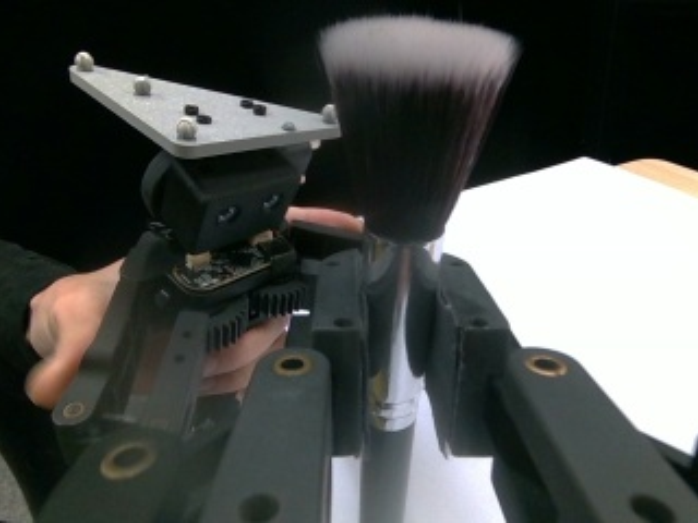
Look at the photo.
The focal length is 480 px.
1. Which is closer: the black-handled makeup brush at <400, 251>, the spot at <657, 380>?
black-handled makeup brush at <400, 251>
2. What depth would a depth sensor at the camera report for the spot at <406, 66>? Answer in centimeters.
6.6
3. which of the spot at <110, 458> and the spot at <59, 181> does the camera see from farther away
spot at <59, 181>
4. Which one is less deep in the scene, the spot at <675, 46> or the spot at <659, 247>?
spot at <659, 247>
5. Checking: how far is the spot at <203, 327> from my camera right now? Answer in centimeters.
15.8
